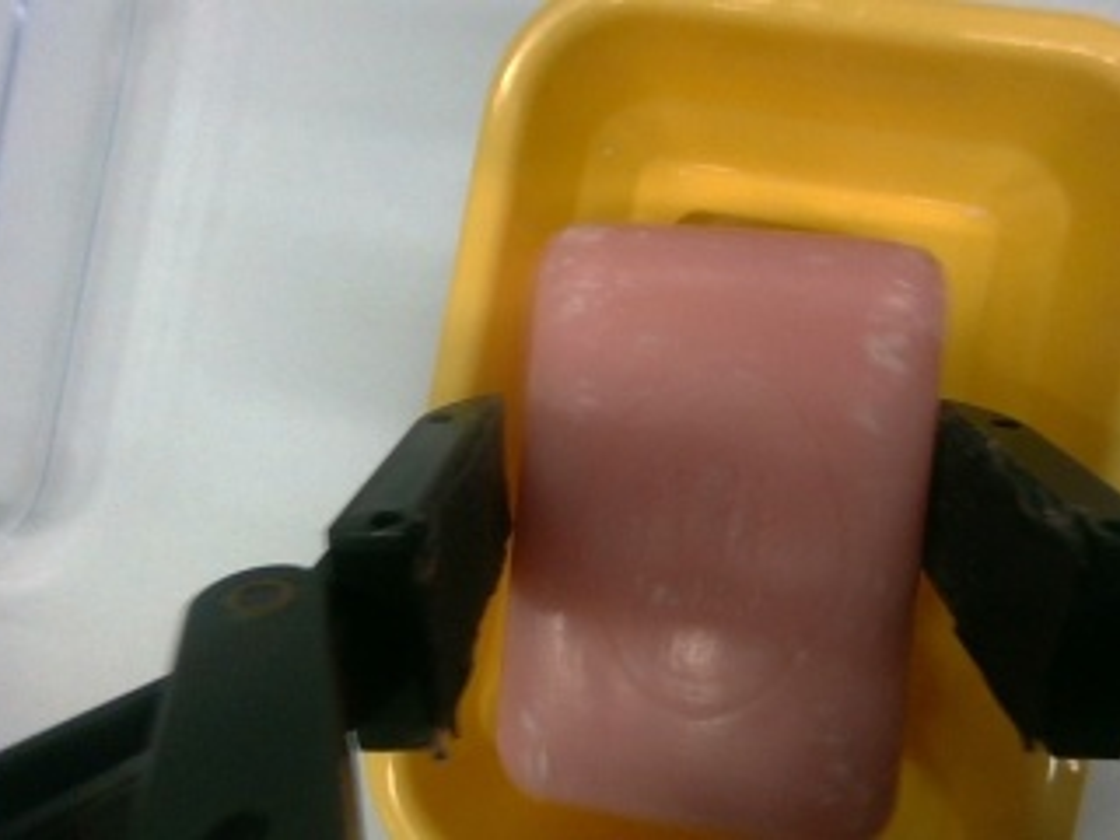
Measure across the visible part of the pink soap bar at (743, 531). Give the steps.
True size ≈ 4.2 cm
Endpoints: (519, 512), (920, 546)
Size in the image = √((920 - 519)² + (546 - 512)²) = 402 px
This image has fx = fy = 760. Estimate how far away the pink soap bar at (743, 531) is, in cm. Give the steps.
Depth = focal length · true size / size in the image = 760 · 4.2 / 402 = 7.9 cm
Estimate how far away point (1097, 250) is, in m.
0.099
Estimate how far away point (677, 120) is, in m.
0.116
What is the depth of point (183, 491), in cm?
15.0
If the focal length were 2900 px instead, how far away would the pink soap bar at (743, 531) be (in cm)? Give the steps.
Depth = focal length · true size / size in the image = 2900 · 4.2 / 402 = 30.3 cm
